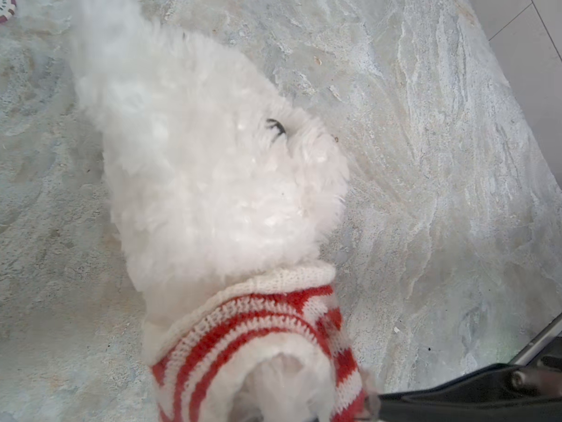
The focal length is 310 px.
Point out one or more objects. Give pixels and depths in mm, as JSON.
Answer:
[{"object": "red-and-white striped sweater", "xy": [241, 327], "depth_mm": 96}]

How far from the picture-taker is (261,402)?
77 mm

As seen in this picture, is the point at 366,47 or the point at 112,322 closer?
the point at 112,322

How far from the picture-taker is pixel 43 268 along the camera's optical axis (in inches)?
9.41

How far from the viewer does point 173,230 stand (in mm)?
111

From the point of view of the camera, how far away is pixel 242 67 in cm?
13.5

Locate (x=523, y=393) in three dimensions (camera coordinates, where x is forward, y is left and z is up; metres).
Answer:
(0.116, -0.095, -0.067)

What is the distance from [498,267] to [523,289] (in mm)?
48

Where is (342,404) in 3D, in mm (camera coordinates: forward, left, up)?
(109, -23, -66)

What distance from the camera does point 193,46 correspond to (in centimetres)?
12.2

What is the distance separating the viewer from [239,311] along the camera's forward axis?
102 millimetres

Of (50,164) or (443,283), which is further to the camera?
(443,283)

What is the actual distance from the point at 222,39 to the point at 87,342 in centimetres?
30.3

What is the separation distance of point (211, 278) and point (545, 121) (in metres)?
0.66

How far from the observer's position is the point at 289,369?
85 mm

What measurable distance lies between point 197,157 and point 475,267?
0.40 m

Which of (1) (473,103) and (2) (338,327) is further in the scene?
(1) (473,103)

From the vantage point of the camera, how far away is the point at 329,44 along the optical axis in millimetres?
408
